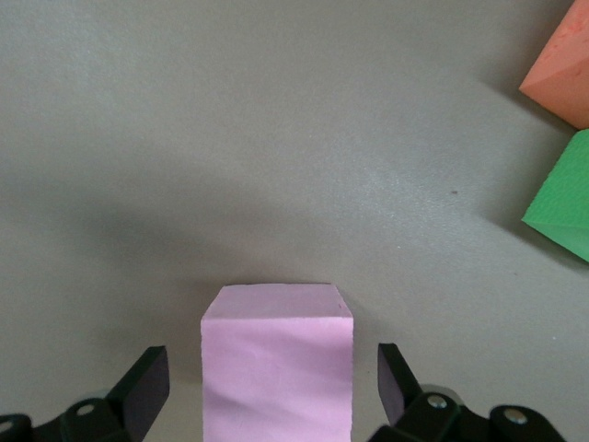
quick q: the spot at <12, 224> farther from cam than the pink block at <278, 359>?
Yes.

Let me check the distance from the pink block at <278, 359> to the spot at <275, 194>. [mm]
88 mm.

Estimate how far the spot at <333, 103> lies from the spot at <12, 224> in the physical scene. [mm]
186 mm.

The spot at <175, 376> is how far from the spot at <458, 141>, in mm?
206 mm.

